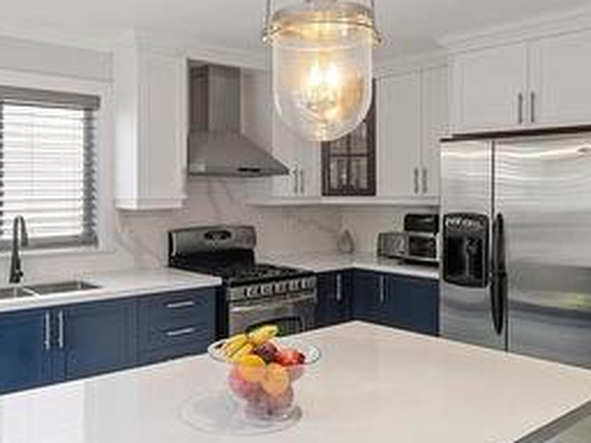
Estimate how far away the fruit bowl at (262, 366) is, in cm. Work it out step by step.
Endpoints: (208, 352), (316, 353)
Real size ~ 26.6 cm
Size in the image = sqrt((316 - 208)**2 + (353 - 352)**2) = 108 px
Focal length ~ 640 px
Depth = focal length * real size / size in the image = 640 * 26.6 / 108 = 157.6 cm
